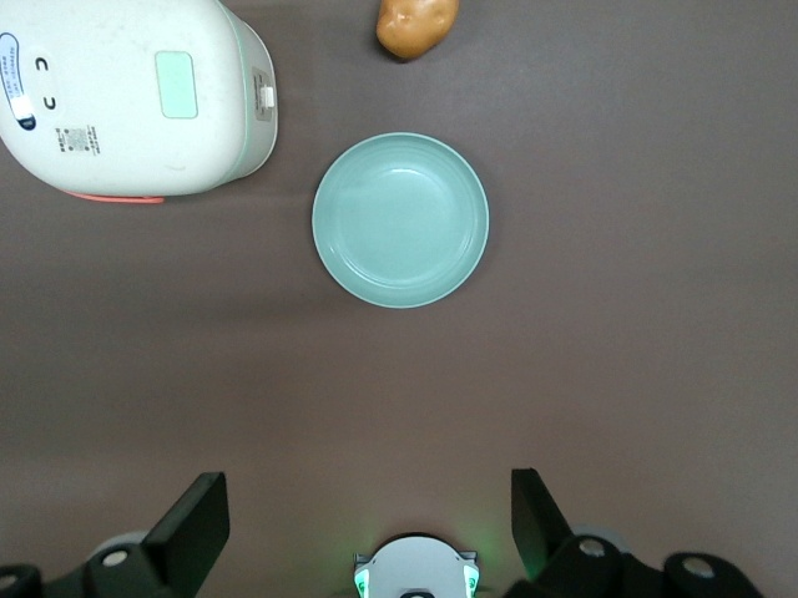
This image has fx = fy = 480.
Of the gripper's right or left sides in the wrist camera view, which one lacks the rice cooker? -> right
To approach the rice cooker from its side facing away from the gripper, should you come in from the left or right, in the camera's view? -> left
